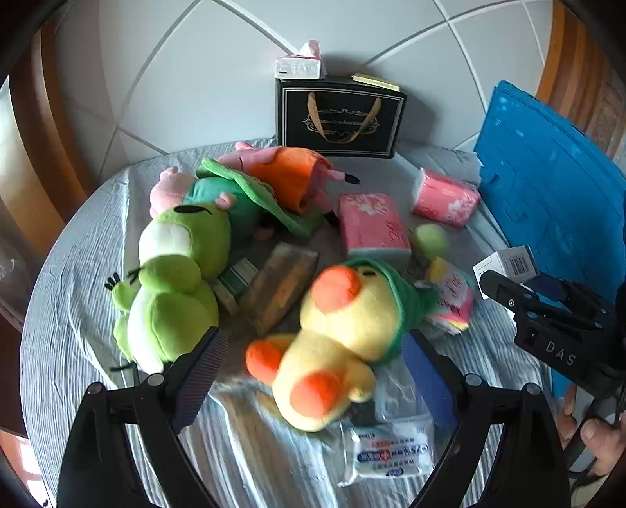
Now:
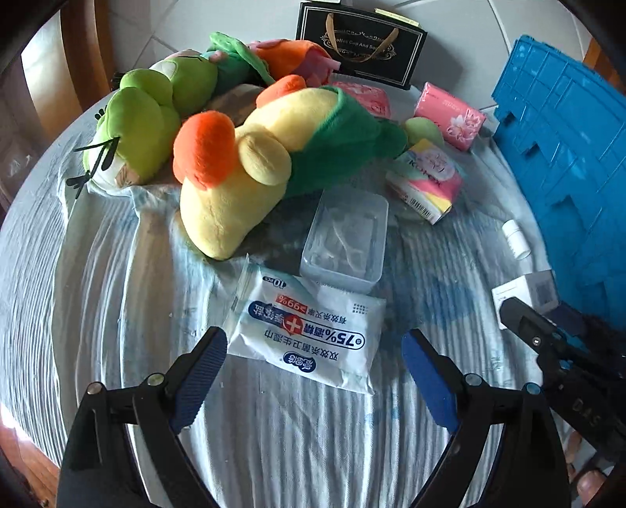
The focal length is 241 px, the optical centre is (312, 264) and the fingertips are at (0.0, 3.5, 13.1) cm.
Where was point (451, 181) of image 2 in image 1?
[466, 302]
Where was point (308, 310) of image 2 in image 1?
[390, 442]
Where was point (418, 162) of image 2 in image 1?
[441, 295]
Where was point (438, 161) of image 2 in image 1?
[454, 284]
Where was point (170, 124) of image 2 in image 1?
[212, 307]
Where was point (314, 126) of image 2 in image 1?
[387, 343]
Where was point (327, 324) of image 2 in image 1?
[403, 445]
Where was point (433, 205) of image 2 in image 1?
[454, 327]
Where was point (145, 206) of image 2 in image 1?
[219, 391]
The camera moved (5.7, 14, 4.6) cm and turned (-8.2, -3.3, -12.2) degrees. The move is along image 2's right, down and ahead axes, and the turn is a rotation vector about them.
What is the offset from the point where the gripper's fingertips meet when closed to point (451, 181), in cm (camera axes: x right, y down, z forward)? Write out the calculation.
In image 1: (466, 302)
Lens distortion: too large to triangulate
Estimated depth ≈ 21.0 cm
Right of the camera ≈ 14.6 cm
Down from the camera ≈ -8.6 cm
Offset = (right, down, depth) - fingertips = (14.6, -8.6, 21.0) - (0.0, 3.5, 13.1) = (14.6, -12.1, 7.9) cm
Is that point where the fingertips would close? no
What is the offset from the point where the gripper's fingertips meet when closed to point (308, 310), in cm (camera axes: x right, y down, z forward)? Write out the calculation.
In image 1: (390, 442)
Lens distortion: too large to triangulate
Estimated depth ≈ 16.4 cm
Right of the camera = (x - centre x) · depth / focal length = (308 - 312) · 16.4 / 241 = -0.3 cm
Down from the camera = (y - centre y) · depth / focal length = (310 - 264) · 16.4 / 241 = 3.1 cm
Offset = (right, down, depth) - fingertips = (-0.3, 3.1, 16.4) - (0.0, 3.5, 13.1) = (-0.3, -0.4, 3.3) cm
Is that point where the fingertips would close? no
